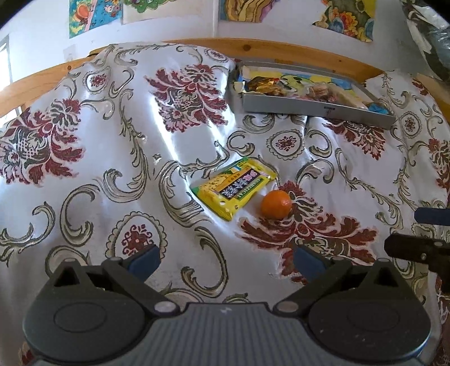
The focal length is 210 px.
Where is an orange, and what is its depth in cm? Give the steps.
Pixel: (275, 203)
Edges: (260, 205), (293, 205)
Apparent span = 293 - 260 = 33 px
Actual span: about 4.1 cm
Depth = focal length * actual span / apparent span = 210 * 4.1 / 33 = 26.1 cm
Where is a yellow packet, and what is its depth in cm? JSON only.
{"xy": [236, 187], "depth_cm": 25.1}
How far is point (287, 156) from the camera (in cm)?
29.1
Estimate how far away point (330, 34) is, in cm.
45.9
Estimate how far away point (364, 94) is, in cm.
43.5
